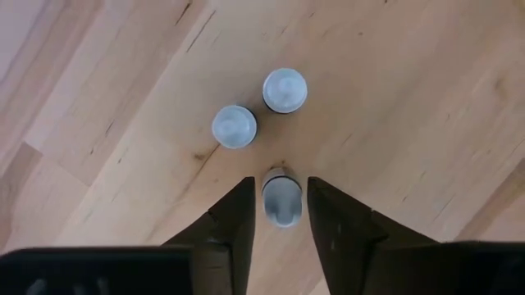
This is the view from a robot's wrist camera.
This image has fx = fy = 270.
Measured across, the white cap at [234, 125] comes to 17 mm.
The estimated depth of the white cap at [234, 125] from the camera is 97 mm.
